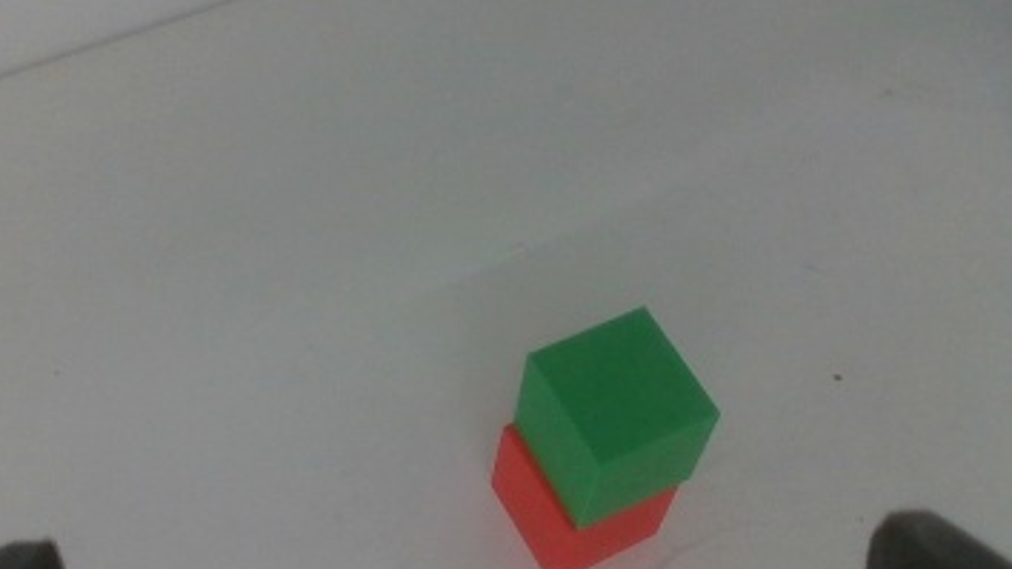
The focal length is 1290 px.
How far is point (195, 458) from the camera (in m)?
0.548
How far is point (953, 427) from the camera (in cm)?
56.2
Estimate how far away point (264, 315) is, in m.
0.591
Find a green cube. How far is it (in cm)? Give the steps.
Position in the image: (618, 413)
Opposite edges: (536, 460), (688, 369)
Size in the image = sqrt((688 - 536)**2 + (460 - 369)**2) = 177 px
Real size ~ 6.5 cm
Depth = focal length * real size / size in the image = 1290 * 6.5 / 177 = 47.4 cm
